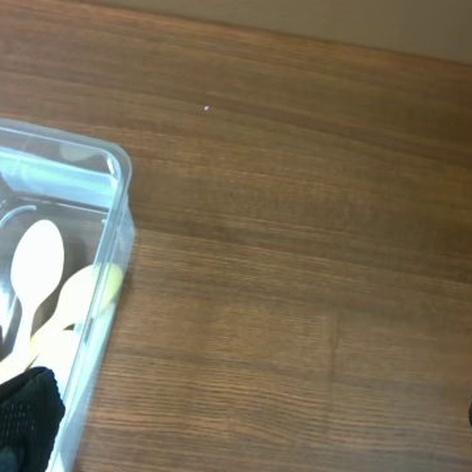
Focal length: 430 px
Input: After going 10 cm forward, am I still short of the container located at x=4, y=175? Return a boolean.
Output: True
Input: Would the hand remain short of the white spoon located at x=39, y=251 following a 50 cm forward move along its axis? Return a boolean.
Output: False
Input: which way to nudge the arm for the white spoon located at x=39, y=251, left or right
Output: left
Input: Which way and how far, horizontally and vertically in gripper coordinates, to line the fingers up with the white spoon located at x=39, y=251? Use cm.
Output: left by 17, down by 7
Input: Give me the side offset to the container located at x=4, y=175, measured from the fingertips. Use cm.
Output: left by 20
